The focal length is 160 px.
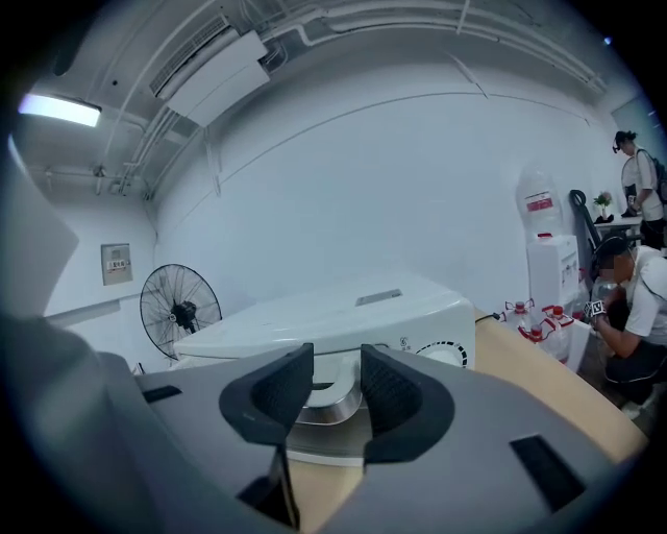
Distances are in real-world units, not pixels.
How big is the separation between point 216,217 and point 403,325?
1.739 meters

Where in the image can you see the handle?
(332, 399)

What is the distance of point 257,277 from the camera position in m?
1.173

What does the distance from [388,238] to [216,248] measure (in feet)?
4.910

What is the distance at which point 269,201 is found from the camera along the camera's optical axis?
1.097 metres

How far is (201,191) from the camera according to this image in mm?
1296

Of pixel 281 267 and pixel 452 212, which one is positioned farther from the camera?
pixel 281 267

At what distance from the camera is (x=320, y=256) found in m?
1.035

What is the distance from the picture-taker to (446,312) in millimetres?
99

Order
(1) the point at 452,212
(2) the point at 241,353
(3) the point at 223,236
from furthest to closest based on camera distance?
(3) the point at 223,236 → (1) the point at 452,212 → (2) the point at 241,353

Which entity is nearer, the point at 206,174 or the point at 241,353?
the point at 241,353

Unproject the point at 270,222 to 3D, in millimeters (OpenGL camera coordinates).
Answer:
(-493, 346, -1106)

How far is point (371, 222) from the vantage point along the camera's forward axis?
0.940 m

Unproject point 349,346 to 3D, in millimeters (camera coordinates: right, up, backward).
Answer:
(11, -62, -116)

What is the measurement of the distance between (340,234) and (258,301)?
0.843 meters

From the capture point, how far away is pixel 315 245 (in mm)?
1037

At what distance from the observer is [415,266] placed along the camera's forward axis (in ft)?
2.963

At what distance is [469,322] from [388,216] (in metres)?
0.920
